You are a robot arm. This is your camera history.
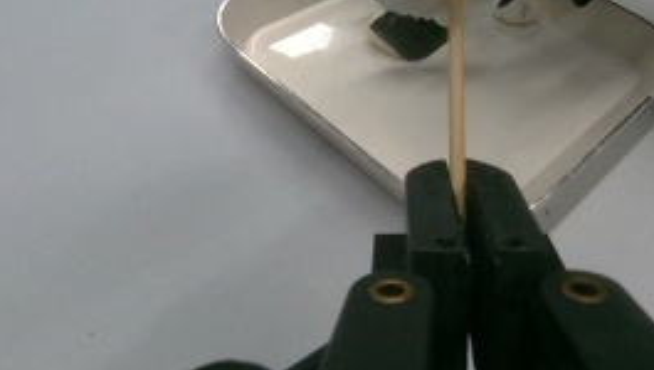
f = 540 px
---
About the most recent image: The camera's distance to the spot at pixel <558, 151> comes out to 0.191 m.
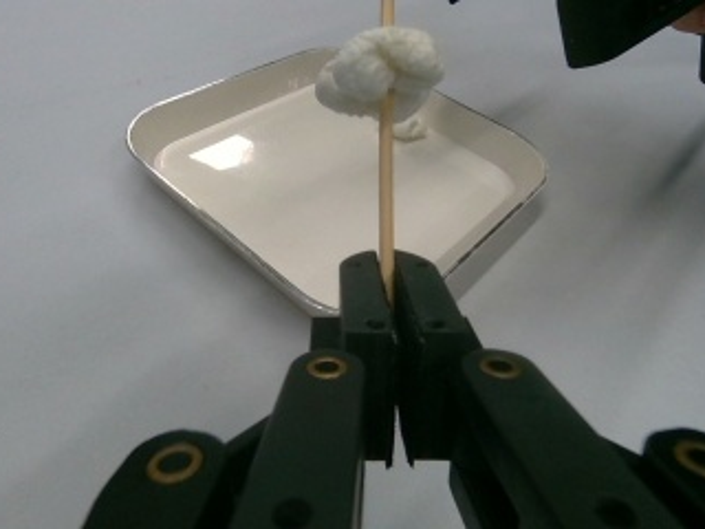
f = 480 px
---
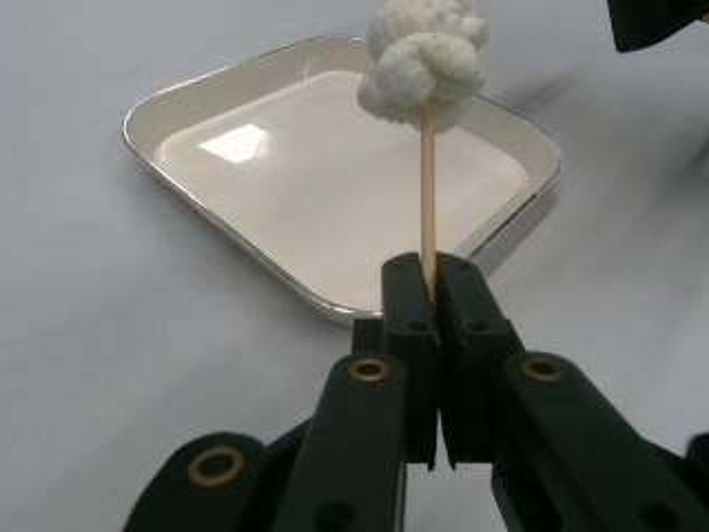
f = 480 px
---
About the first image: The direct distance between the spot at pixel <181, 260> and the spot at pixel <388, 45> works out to 0.111 m.
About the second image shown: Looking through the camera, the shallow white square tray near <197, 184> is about 0.207 m away.
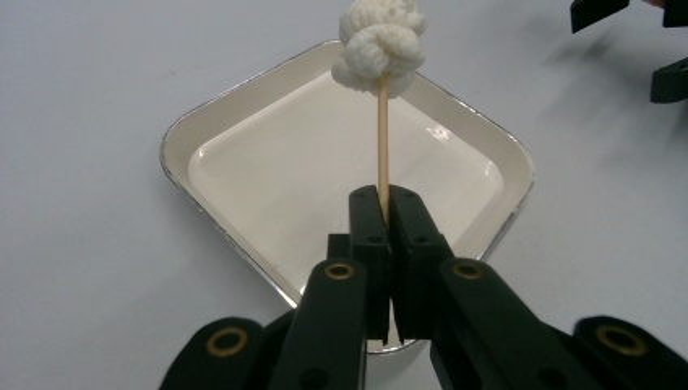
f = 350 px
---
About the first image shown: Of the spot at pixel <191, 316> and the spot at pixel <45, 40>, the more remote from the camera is the spot at pixel <45, 40>.
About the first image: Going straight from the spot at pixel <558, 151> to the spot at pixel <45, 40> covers 0.210 m.
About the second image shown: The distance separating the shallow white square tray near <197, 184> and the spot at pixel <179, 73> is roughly 0.102 m.
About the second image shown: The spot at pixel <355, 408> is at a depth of 0.062 m.
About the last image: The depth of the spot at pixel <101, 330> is 0.135 m.
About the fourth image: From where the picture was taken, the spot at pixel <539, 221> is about 0.191 m away.
